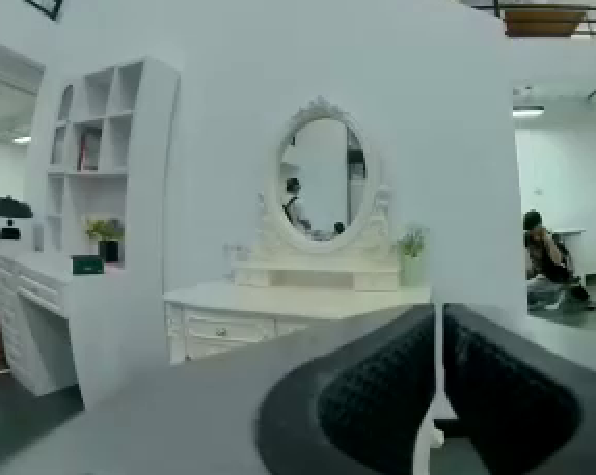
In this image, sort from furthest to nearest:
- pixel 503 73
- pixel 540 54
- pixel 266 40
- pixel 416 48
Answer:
pixel 540 54 → pixel 266 40 → pixel 416 48 → pixel 503 73

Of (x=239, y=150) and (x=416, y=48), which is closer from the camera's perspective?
(x=416, y=48)

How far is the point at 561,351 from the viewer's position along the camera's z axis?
0.059 metres

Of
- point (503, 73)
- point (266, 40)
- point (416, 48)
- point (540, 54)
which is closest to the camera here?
point (503, 73)

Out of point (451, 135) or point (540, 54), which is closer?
point (451, 135)

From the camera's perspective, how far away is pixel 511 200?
3.604 ft

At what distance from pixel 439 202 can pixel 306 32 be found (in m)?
1.155

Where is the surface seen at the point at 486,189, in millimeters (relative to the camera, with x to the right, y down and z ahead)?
(780, -174, 1143)

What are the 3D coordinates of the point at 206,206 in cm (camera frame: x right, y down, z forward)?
(-48.9, -15.3, 178.2)

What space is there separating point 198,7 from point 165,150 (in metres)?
0.977

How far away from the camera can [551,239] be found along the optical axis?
2.659 meters

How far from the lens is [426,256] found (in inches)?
50.31

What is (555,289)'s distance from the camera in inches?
101.31

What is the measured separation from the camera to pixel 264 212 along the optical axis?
1567 millimetres

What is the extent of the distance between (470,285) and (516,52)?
8.229 ft

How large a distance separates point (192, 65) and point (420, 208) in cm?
161.8

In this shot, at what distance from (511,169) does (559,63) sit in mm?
2165

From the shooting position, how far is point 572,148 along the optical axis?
2.769m

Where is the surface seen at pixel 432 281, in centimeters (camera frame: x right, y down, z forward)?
(55.2, 20.8, 127.8)

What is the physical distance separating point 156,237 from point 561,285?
356.1 centimetres

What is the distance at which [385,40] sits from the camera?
129.7cm

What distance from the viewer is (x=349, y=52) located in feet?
4.538
